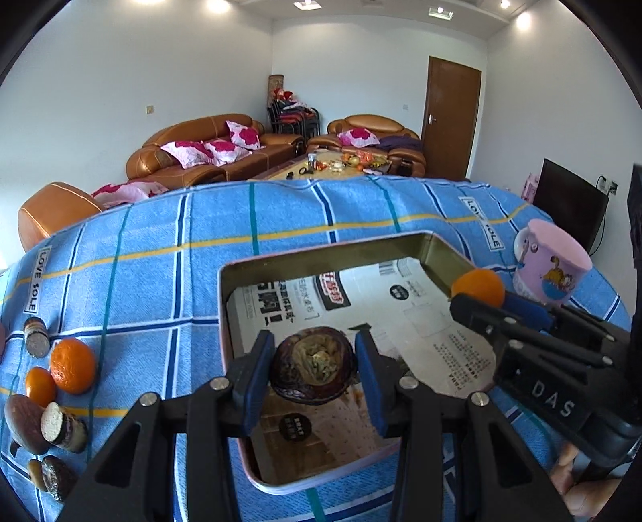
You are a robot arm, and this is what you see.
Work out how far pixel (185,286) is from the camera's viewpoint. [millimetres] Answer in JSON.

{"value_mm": 201}

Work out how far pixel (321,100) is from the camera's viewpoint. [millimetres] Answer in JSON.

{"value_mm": 3284}

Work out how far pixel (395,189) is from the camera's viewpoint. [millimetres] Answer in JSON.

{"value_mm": 277}

